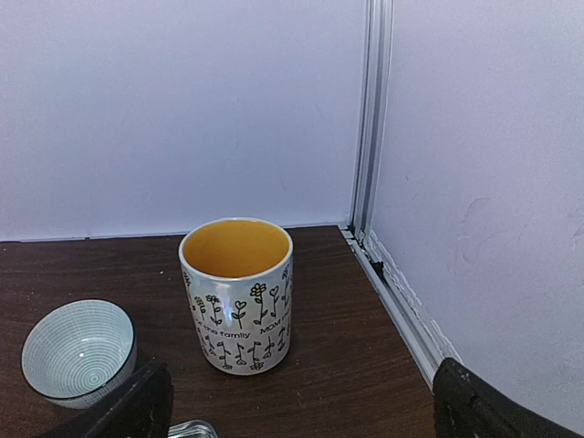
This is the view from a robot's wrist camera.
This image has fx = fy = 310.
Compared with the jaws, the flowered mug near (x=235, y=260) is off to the left.
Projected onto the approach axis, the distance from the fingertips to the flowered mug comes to 17.3 cm.
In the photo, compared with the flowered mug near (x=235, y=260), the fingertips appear lower.
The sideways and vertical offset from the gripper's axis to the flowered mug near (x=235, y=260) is 5.7 cm left and 5.9 cm down.
